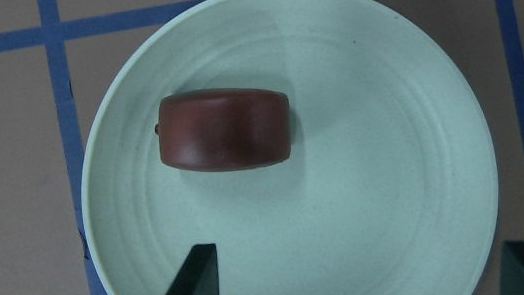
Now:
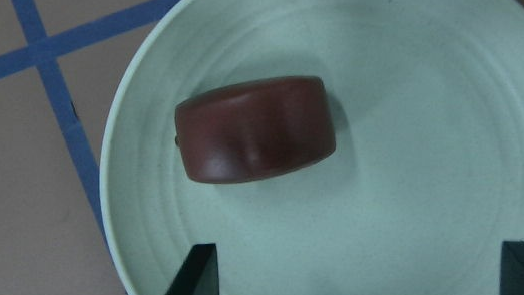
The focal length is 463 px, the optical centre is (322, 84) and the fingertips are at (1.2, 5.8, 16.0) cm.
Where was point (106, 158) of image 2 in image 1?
[95, 133]
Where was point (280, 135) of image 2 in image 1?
[245, 137]
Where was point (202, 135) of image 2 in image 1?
[181, 127]
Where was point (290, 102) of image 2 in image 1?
[257, 111]
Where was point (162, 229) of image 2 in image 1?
[129, 203]
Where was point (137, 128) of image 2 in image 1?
[125, 113]
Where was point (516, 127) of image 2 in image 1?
[439, 163]
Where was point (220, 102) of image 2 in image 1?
[200, 102]
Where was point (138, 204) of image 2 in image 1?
[113, 178]
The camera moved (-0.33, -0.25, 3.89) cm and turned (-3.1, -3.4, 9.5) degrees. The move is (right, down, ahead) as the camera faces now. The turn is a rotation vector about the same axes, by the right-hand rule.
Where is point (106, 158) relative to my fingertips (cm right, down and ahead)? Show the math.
Match in image 1: (95, 133)
Lens distortion: small
Without the rotation = (95, 133) rotated by (3.1, 3.4, -9.5) degrees = (138, 140)
Parallax in x = 138 - 106 = 32 px
Pixels from centre = 138 - 322 = -184 px
Depth = (focal length * move right - pixels from centre * move ahead) / parallax = (463 * (-0.33) - (-184) * 3.89) / 32 = (-152.79 - (-715.76)) / 32 = 562.97 / 32 = 17.6 cm
Right of the camera = (x - centre x) * depth / focal length = (106 - 322) * 17.6 / 463 = -8.2 cm
Down from the camera = (y - centre y) * depth / focal length = (158 - 84) * 17.6 / 463 = 2.8 cm
Offset = (right, down, depth) - fingertips = (-8.2, 2.8, 17.6) - (1.2, 5.8, 16.0) = (-9.4, -3.0, 1.6) cm
Between the fingers? no
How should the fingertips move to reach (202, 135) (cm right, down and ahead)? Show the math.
Match in image 1: (181, 127)
Lens distortion: small, but the point shifts too little to triangulate reliably
Depth by eye ~ 17.3 cm
Right of the camera = (x - centre x) * depth / focal length = (202 - 322) * 17.3 / 463 = -4.5 cm
Down from the camera = (y - centre y) * depth / focal length = (135 - 84) * 17.3 / 463 = 1.9 cm
Offset = (right, down, depth) - fingertips = (-4.5, 1.9, 17.3) - (1.2, 5.8, 16.0) = (-5.7, -3.9, 1.3) cm
Between the fingers? no
